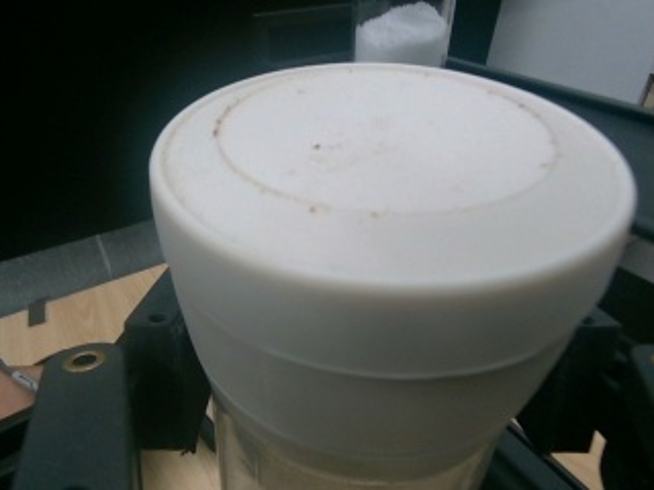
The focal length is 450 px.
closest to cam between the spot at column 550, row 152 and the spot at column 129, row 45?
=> The spot at column 550, row 152
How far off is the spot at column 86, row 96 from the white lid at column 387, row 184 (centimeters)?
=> 129.9 cm
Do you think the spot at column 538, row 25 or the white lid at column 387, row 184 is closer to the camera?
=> The white lid at column 387, row 184
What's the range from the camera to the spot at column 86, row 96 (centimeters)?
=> 112.5 cm
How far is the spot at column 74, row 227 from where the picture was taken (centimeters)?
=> 127.2 cm
